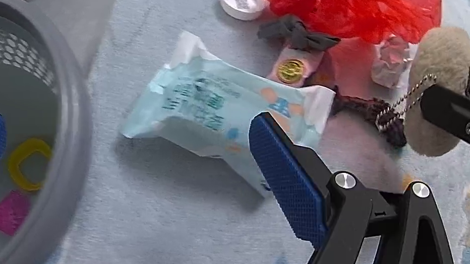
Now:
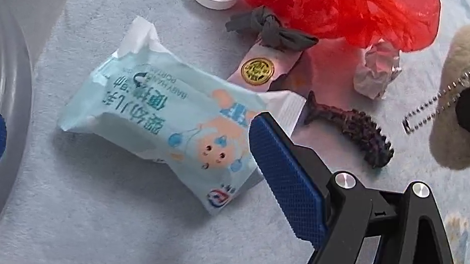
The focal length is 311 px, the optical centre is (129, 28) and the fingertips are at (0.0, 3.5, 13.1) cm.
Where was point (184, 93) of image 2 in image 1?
[238, 93]
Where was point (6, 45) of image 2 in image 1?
[63, 63]
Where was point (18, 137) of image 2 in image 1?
[82, 148]
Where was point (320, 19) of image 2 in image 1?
[340, 21]
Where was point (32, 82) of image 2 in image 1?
[88, 97]
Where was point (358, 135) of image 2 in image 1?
[379, 120]
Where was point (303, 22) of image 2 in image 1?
[325, 25]
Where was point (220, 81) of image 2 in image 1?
[266, 81]
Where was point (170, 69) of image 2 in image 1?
[223, 73]
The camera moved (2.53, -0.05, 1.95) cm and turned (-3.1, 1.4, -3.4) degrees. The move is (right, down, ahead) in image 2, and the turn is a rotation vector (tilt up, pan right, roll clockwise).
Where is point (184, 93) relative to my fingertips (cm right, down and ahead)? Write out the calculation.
Match in image 1: (238, 93)
Lens distortion: too large to triangulate
Depth by eye: about 13.2 cm
Right of the camera: about 2.4 cm
Down from the camera: about 2.9 cm
Offset = (right, down, depth) - fingertips = (2.4, 2.9, 13.2) - (0.0, 3.5, 13.1) = (2.4, -0.6, 0.1) cm
Between the fingers? maybe
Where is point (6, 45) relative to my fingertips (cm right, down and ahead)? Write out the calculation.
Match in image 1: (63, 63)
Lens distortion: too large to triangulate
Depth by eye: about 17.3 cm
Right of the camera: about -7.3 cm
Down from the camera: about 1.0 cm
Offset = (right, down, depth) - fingertips = (-7.3, 1.0, 17.3) - (0.0, 3.5, 13.1) = (-7.3, -2.5, 4.2) cm
Between the fingers? no
